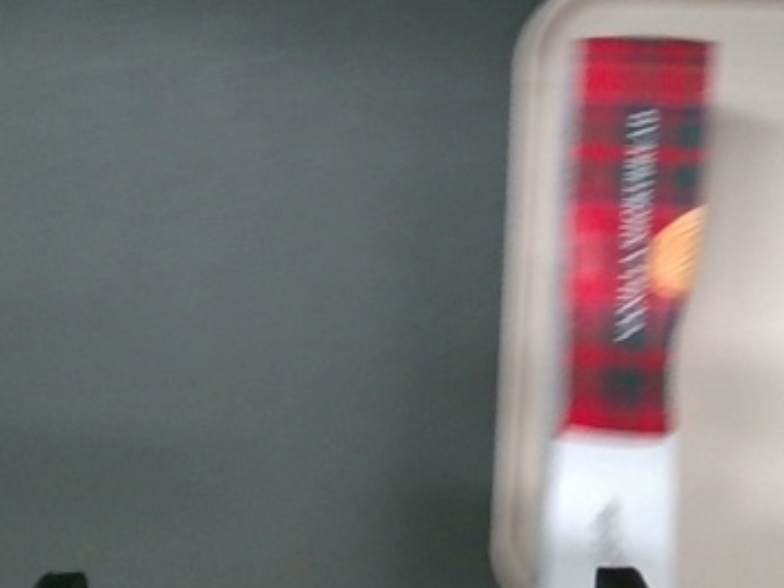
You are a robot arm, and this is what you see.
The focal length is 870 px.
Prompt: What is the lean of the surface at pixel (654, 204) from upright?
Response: 88°

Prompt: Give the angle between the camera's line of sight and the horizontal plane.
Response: 82°

